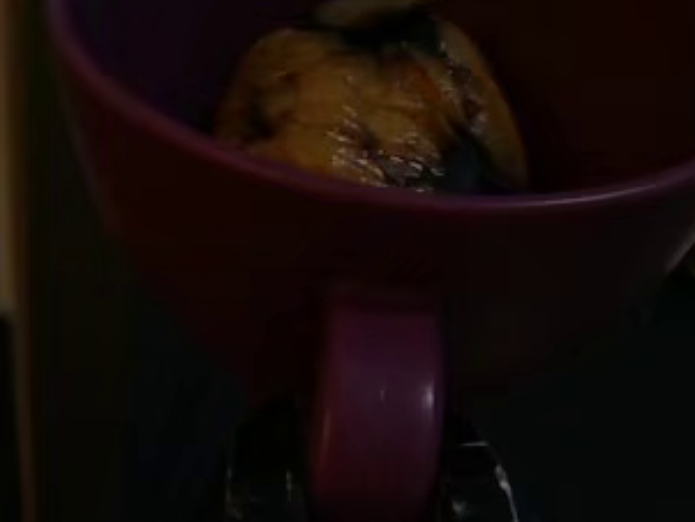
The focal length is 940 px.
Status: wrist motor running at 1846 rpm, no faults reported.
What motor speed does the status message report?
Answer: The wrist motor is reported to be running at 1846 rpm.
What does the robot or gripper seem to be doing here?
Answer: It seems to be handling a cup-shaped container with a browned item inside.
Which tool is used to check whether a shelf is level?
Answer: A spirit level
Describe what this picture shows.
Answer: A dim close-up shows a dark reddish-purple cup-shaped container with a handle, holding a shiny golden-brown item with dark patches.
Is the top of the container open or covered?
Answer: Open at the top
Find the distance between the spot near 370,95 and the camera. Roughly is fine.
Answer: 15 cm
